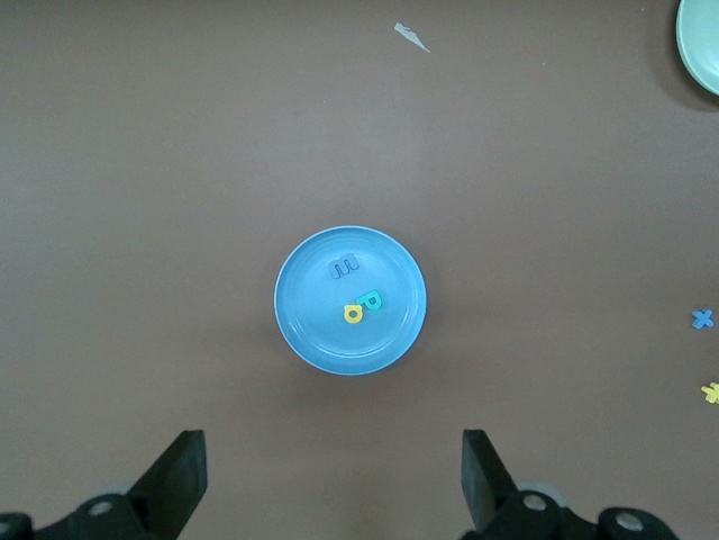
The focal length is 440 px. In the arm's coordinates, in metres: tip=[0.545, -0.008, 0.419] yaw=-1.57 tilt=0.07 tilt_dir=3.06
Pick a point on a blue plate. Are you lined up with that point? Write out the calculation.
Blue plate: pixel (351, 293)
Going straight down, the gripper lands at: (357, 272)
Gap right in the image ≈ -0.008 m
Gap up in the image ≈ -0.028 m
Image right, in the arm's axes = (cos(yaw), sin(yaw)) = (cos(-1.57), sin(-1.57)) = (0.001, -1.000)
Image up, in the arm's axes = (-sin(yaw), cos(yaw)) = (1.000, 0.001)
Move = gap right * image right + gap up * image up = -0.008 * (0.001, -1.000) + (-0.028) * (1.000, 0.001) = (-0.028, 0.008) m
New position = tip + move = (0.545, -0.008) + (-0.028, 0.008) = (0.517, 0.000) m
Distance to move = sqrt((-0.028)^2 + 0.008^2) = 0.029 m
Lined up (within 0.02 m)? 0.029 >= 0.02, so no
